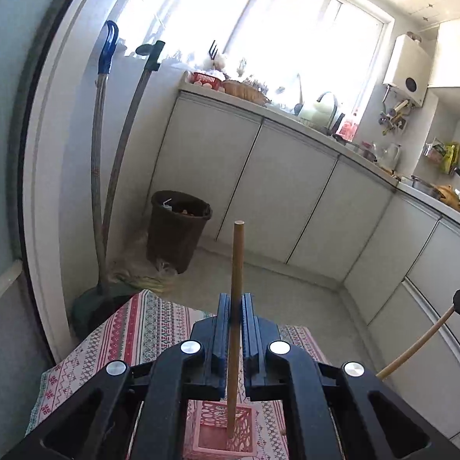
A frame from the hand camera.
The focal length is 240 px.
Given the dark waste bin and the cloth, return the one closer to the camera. the cloth
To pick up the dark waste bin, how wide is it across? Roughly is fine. 8 in
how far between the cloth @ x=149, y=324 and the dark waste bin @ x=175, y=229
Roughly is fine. 19 in
